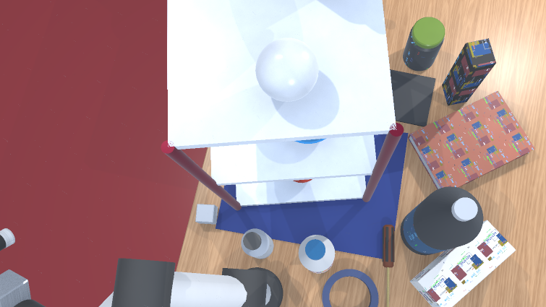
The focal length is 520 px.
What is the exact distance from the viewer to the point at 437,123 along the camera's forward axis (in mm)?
999

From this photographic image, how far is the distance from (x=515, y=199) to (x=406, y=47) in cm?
35.6

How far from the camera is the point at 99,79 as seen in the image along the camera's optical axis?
2162 mm

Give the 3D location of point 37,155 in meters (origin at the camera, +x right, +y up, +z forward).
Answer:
(-0.945, -0.009, 2.107)

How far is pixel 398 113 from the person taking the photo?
3.404 feet

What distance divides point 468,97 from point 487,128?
71mm

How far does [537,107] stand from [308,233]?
0.513 m

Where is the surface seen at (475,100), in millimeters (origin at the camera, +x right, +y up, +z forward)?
(402, 105, 1032)

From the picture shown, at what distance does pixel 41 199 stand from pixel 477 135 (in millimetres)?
1698

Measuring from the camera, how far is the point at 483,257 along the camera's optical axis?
34.40 inches

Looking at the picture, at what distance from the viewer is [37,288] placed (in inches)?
77.76

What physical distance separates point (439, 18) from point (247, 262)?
2.081 feet

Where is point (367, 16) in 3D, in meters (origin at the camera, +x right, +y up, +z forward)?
(0.108, 0.156, 0.595)

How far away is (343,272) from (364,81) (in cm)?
48.3

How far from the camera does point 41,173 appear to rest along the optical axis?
208.6 cm

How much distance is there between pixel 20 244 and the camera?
2.024m

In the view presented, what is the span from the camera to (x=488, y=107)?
39.23 inches

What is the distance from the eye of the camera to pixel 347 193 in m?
0.998
